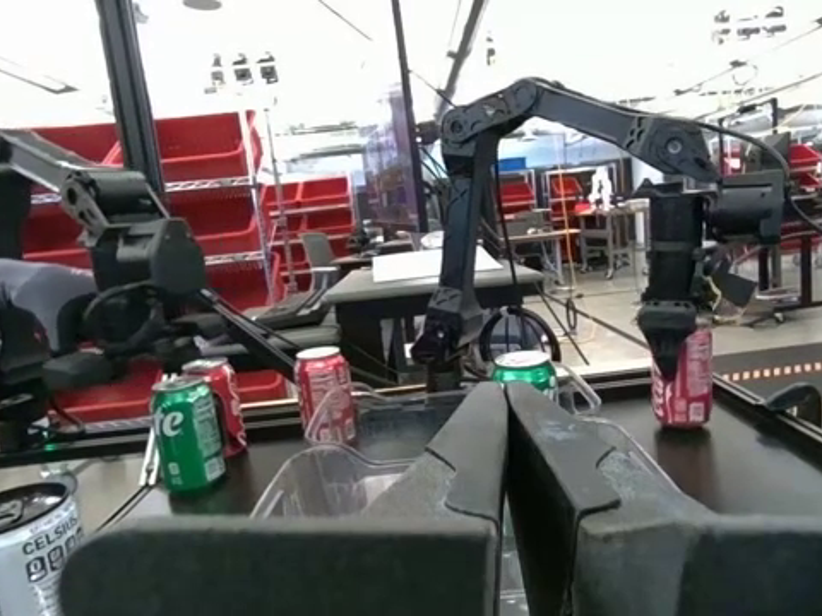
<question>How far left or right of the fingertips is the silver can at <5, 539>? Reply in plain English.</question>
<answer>In the left-right direction, the silver can at <5, 539> is displaced from the claw by 21.3 centimeters to the left.</answer>
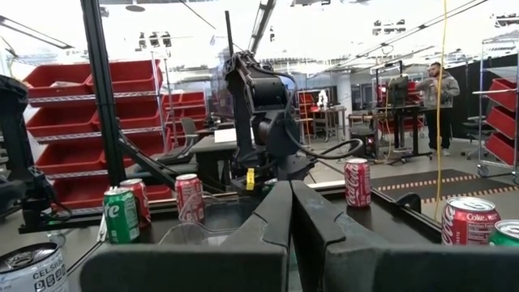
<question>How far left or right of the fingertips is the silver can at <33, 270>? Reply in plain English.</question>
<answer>In the left-right direction, the silver can at <33, 270> is displaced from the claw by 22.6 centimeters to the left.</answer>
